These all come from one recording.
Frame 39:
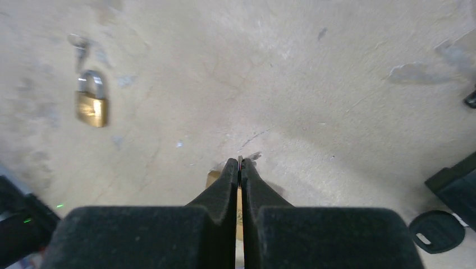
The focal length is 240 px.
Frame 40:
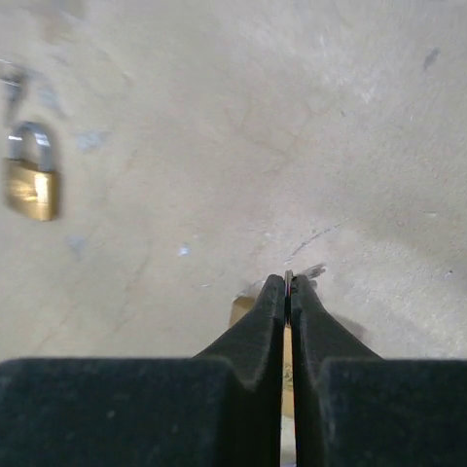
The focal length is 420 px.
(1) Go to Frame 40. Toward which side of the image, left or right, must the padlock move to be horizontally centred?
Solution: right
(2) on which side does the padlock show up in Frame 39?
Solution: left
